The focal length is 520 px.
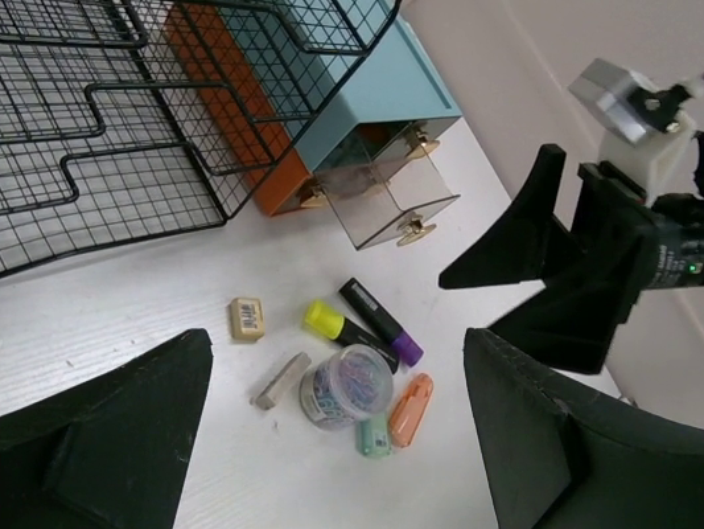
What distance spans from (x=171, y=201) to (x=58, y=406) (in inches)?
14.67

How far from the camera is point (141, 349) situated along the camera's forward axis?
14.45 inches

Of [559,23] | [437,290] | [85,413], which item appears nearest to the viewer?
[85,413]

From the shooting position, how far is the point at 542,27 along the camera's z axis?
0.77m

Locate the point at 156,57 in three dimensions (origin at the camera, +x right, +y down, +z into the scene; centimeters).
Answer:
(-19.0, -20.0, 50.6)

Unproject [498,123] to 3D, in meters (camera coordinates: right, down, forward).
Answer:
(0.236, -0.226, 0.837)

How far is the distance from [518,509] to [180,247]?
0.37 meters

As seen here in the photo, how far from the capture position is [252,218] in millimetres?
486

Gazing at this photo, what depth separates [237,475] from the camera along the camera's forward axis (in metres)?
0.36

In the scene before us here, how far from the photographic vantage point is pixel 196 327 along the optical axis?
1.315ft

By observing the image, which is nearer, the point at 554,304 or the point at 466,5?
the point at 554,304

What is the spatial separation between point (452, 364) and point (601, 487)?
0.51 meters

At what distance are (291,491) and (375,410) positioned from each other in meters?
0.09

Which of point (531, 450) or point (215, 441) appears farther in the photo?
point (215, 441)

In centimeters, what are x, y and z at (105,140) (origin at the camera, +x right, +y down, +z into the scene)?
(-20.3, -10.1, 42.6)

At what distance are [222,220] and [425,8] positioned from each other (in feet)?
2.07

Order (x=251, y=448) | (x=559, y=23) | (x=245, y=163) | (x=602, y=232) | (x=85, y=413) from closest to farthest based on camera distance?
(x=85, y=413), (x=602, y=232), (x=251, y=448), (x=245, y=163), (x=559, y=23)

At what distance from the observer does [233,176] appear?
49.5cm

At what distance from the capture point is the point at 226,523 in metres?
0.34

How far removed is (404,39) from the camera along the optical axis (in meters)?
0.52

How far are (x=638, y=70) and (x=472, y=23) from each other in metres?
0.27

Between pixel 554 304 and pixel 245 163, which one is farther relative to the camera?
pixel 245 163

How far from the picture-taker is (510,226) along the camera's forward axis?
350mm
